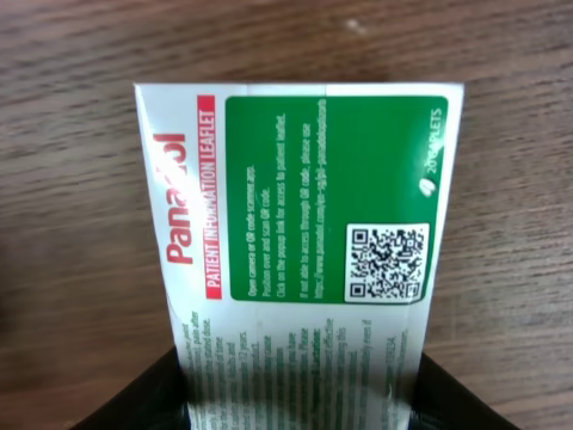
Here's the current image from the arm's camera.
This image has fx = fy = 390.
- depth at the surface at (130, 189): 9cm
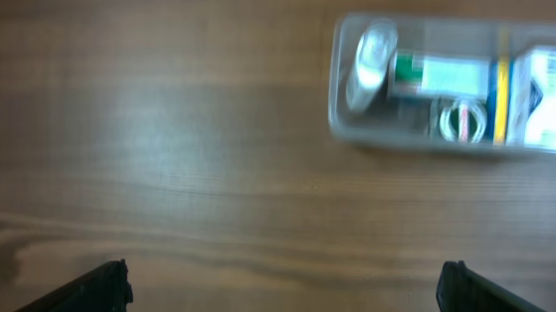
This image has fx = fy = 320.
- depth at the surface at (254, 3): 46cm
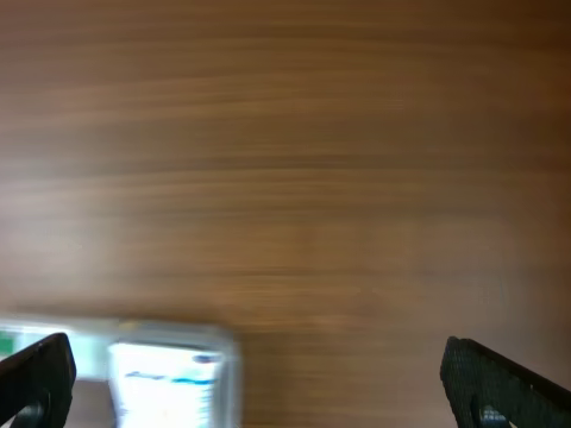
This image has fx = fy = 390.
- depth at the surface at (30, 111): 37cm
